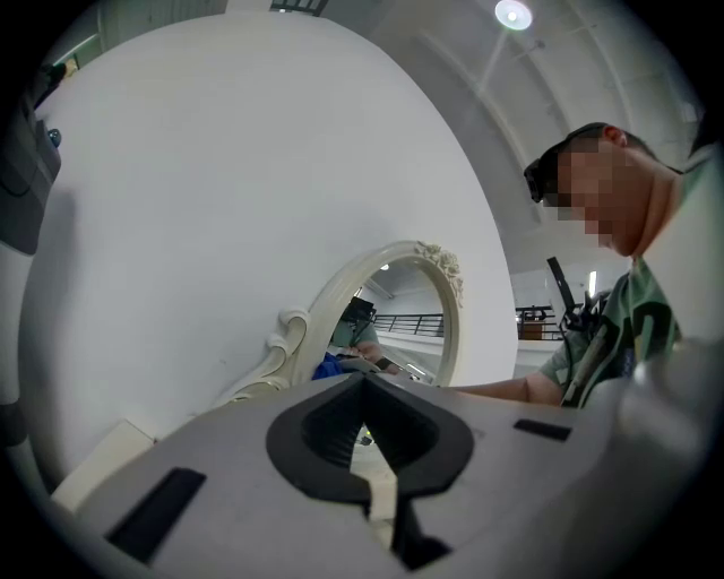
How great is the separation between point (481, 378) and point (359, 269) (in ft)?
3.030

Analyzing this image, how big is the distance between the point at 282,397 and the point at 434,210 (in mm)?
746

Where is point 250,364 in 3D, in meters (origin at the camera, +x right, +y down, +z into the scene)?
(-0.205, 0.138, 0.266)

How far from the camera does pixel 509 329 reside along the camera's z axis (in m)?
1.164

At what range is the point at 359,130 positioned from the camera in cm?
46.2

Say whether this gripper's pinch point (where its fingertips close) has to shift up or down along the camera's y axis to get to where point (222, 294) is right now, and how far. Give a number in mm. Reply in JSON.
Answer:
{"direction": "up", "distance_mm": 44}

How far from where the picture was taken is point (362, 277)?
14.34 inches

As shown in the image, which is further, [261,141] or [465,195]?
[465,195]

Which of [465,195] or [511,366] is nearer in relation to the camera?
[465,195]

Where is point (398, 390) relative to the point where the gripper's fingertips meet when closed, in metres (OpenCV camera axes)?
(0.011, 0.001, -0.027)

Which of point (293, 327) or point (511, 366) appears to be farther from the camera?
point (511, 366)

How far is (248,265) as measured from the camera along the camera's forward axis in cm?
28.1

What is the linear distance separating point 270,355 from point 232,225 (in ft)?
0.831

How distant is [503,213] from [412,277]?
16.534 ft

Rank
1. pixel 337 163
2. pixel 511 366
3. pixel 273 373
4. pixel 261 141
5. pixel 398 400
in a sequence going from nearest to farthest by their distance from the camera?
pixel 398 400, pixel 273 373, pixel 261 141, pixel 337 163, pixel 511 366

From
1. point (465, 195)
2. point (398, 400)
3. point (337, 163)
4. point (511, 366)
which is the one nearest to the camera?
point (398, 400)

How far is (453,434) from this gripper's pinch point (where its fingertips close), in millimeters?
68

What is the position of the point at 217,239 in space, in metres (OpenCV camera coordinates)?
(-0.267, -0.093, 0.254)

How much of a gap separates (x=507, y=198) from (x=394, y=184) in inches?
191.05

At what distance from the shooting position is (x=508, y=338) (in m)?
1.128

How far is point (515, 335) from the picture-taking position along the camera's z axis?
4.304ft

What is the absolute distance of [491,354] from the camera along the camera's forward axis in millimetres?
852

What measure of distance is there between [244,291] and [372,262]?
267mm

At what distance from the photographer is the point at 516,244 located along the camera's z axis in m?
3.661

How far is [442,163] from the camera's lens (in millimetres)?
771

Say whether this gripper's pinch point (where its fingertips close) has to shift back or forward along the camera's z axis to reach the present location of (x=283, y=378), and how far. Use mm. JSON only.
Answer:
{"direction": "forward", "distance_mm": 157}

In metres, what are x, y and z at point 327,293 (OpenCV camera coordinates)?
(-0.069, 0.008, 0.334)
